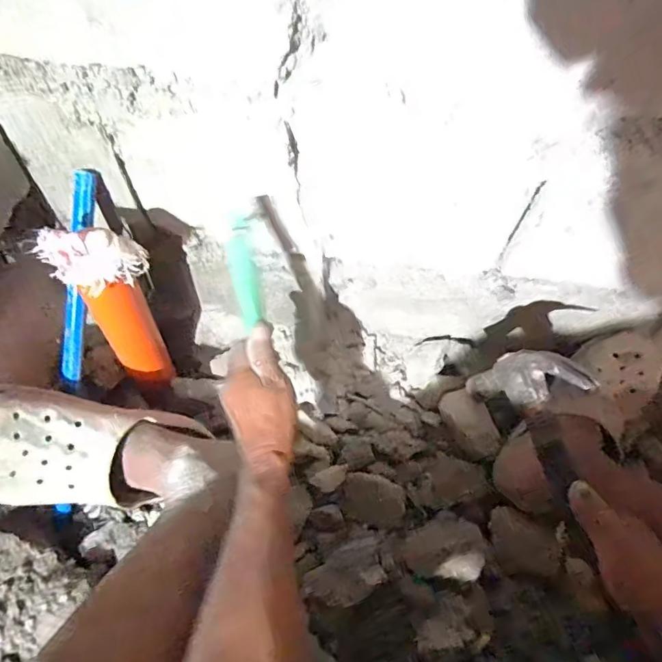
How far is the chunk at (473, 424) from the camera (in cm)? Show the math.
Endpoints: (453, 391), (488, 459)
Physical size: about 10.0 cm
Size in the image = sqrt((488 - 453)^2 + (459 - 391)^2) = 76 px
Focal length: about 510 px
Distance from the camera = focal length * physical size / size in the image = 510 * 10.0 / 76 = 67.1 cm
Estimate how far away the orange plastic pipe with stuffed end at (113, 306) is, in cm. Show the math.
Endpoints: (47, 228), (169, 383)
Physical size: about 21.7 cm
Size in the image = sqrt((169 - 47)^2 + (383 - 228)^2) = 197 px
Distance from the camera = focal length * physical size / size in the image = 510 * 21.7 / 197 = 56.2 cm
